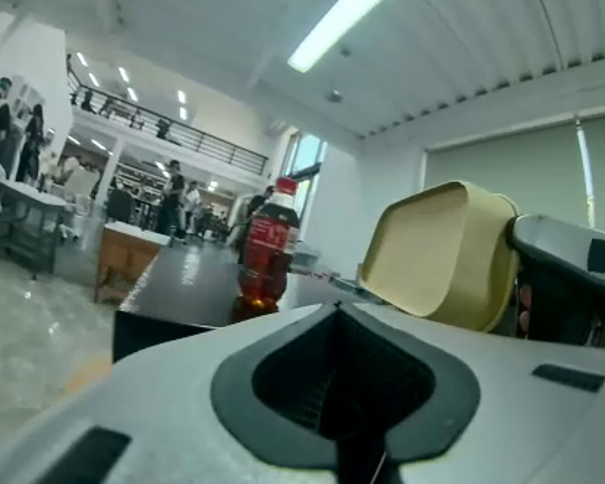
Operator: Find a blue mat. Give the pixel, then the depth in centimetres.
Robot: I can't answer that: there isn't a blue mat in the photo.
Operator: Locate a red bottle and estimate the distance from the camera (centimetres).
Robot: (265, 254), 27 cm
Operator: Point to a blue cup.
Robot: This photo doesn't show any blue cup.
Operator: Estimate the distance that separates point (199, 165) and point (286, 88). Report lengths in centimetres. Answer in a sentence.
Robot: Point (199, 165) and point (286, 88) sit about 335 cm from each other.
